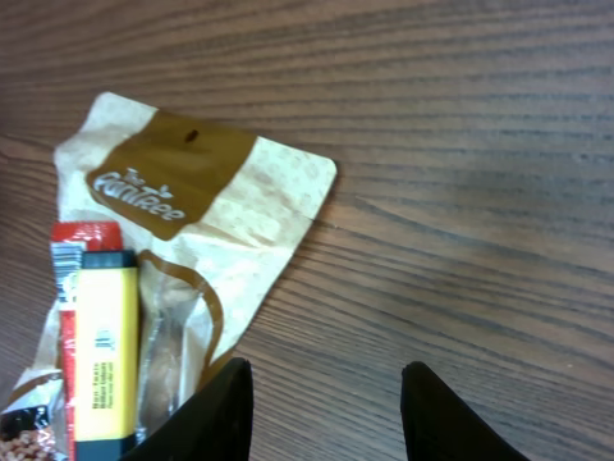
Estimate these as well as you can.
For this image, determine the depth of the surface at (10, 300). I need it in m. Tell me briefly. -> The camera is 0.287 m from the surface at (10, 300).
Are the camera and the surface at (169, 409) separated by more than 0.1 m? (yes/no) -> Yes
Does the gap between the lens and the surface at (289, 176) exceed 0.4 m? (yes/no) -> No
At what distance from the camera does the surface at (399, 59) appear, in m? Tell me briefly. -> Depth: 0.175 m.
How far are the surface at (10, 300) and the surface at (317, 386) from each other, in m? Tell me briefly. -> They're about 0.224 m apart.
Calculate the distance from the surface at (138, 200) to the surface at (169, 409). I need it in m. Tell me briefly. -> I'd say 0.099 m.
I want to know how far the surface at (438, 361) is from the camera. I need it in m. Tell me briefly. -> The surface at (438, 361) sits about 0.171 m away.
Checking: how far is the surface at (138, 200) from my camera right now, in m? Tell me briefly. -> About 0.192 m.
